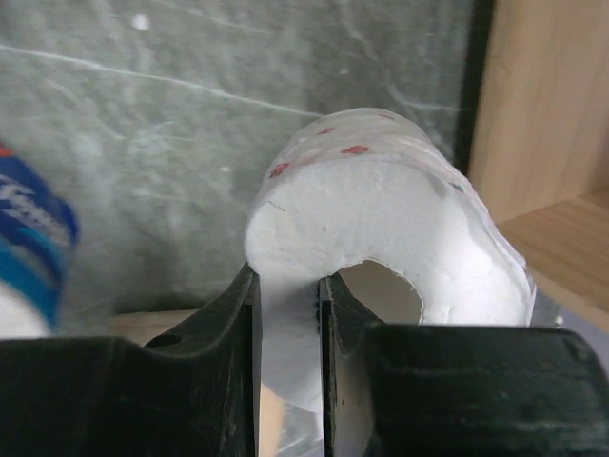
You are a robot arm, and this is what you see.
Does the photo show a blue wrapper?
yep
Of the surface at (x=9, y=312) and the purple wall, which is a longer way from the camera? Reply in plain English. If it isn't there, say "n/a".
n/a
